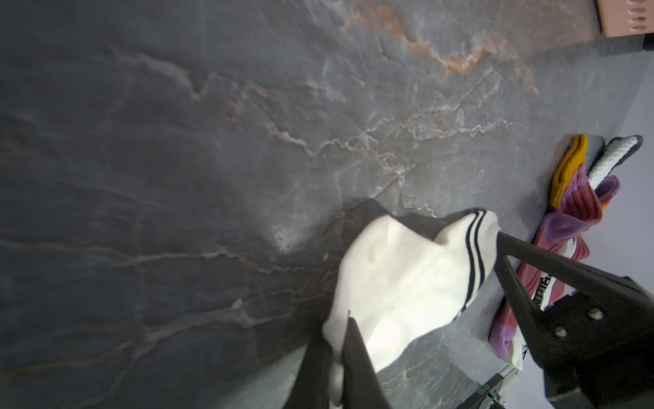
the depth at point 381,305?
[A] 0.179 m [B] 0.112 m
[B] 0.112 m

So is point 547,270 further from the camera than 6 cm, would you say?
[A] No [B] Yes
[B] Yes

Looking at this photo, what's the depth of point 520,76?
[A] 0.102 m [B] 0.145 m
[B] 0.145 m

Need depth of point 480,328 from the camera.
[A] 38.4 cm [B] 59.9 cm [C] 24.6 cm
[C] 24.6 cm

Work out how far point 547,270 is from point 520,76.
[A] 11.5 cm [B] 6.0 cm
[A] 11.5 cm

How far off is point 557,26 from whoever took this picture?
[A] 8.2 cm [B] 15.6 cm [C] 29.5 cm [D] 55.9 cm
[B] 15.6 cm

